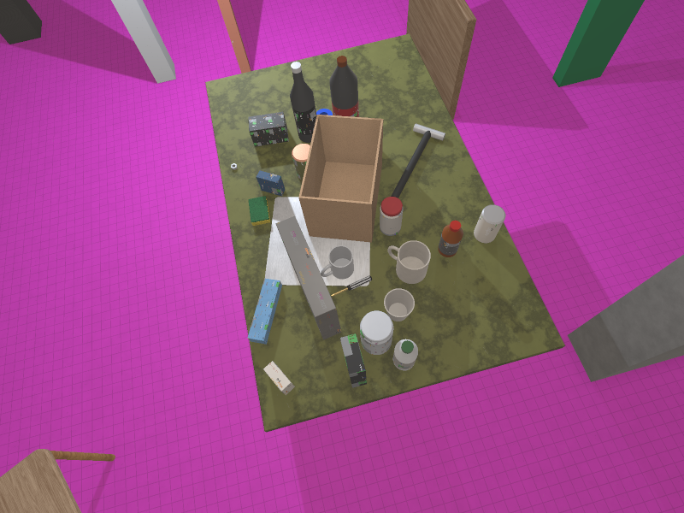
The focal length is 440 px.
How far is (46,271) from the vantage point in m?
2.362

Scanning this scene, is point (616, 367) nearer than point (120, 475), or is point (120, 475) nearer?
point (616, 367)

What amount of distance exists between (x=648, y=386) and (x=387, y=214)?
1533 millimetres

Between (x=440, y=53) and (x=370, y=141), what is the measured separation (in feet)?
4.602

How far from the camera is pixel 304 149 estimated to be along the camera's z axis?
1411mm

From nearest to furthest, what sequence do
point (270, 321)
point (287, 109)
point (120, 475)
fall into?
1. point (270, 321)
2. point (287, 109)
3. point (120, 475)

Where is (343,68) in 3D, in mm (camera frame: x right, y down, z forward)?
(4, -558, 1306)

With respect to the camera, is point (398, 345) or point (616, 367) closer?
point (398, 345)

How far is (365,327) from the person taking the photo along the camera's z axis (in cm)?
111.1

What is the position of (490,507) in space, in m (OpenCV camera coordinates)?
(0.593, 1.004, 1.757)

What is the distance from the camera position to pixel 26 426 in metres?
2.013

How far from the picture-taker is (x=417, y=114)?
5.206 ft

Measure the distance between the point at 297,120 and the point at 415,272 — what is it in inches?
26.02

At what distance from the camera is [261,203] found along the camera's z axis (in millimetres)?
1433

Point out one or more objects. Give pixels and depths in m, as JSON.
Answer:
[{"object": "box", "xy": [270, 183], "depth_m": 1.419}, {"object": "jar", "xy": [376, 333], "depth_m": 1.103}, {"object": "bottle", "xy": [344, 90], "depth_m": 1.344}, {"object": "hammer", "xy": [416, 155], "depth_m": 1.477}]

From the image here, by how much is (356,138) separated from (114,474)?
174.5cm

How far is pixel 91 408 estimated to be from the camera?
2029 millimetres

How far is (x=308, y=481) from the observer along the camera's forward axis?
1.839 meters
